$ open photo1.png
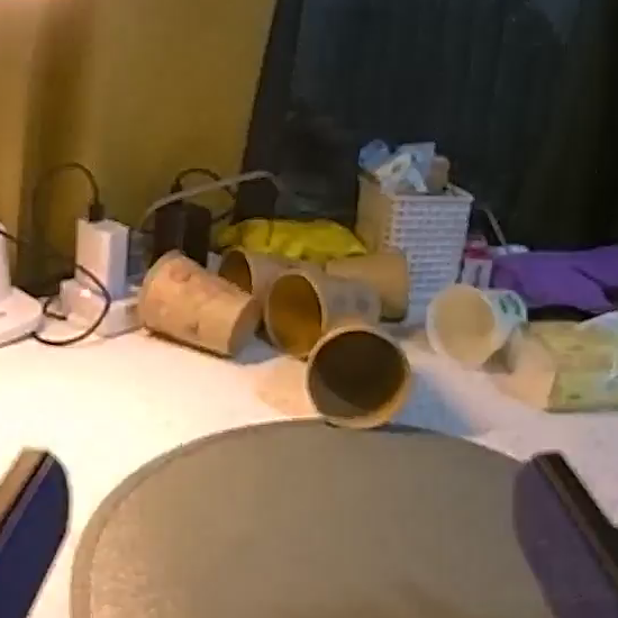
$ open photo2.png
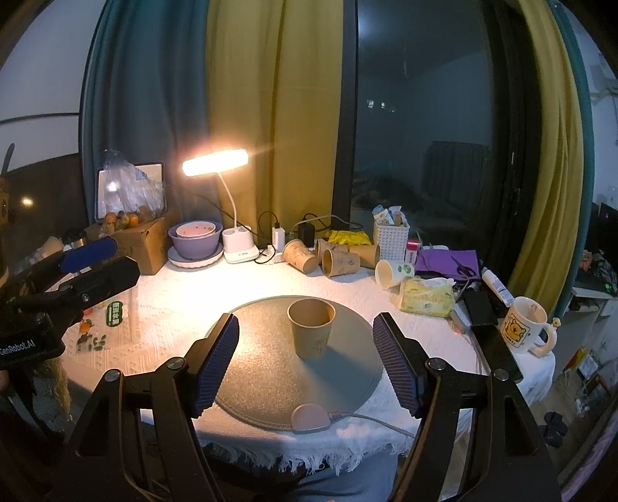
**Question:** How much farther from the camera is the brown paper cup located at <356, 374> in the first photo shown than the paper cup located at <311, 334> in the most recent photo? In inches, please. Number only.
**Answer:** 6.3

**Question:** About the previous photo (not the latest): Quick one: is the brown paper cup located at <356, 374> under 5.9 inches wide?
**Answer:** yes

